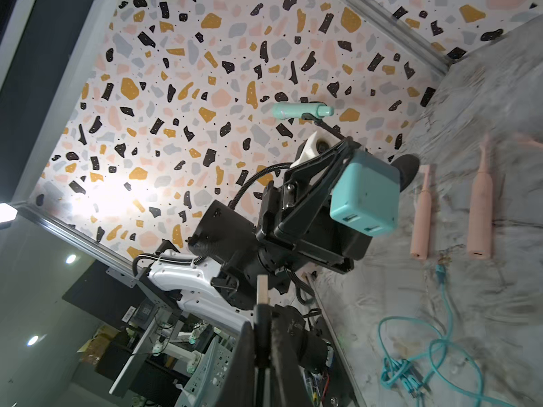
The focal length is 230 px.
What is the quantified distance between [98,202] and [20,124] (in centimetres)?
184.2

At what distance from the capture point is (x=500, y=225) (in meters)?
0.32

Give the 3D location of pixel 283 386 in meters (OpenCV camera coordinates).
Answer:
(0.003, 0.047, 0.063)

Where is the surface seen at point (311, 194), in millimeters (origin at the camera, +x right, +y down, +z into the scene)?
(29, -6, 174)

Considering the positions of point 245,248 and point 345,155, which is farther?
point 245,248

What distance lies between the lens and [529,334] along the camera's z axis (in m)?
0.24

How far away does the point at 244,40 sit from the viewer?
0.68 metres

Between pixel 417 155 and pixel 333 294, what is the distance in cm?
38.4

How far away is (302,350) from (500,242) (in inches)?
14.05

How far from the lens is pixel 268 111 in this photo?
71.9 centimetres

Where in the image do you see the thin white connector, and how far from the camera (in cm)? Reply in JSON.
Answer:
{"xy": [261, 287], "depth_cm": 10.3}

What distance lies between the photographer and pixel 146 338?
2.792 feet

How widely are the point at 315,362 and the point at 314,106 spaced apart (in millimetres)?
495

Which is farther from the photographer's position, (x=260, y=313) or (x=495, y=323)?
(x=495, y=323)

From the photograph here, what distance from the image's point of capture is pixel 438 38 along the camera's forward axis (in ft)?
2.11

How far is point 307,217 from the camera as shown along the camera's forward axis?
18.0 cm

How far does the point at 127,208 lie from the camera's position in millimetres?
747

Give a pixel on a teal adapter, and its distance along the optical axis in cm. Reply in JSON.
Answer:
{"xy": [365, 197], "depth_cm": 14.7}

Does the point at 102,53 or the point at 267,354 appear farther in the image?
the point at 102,53
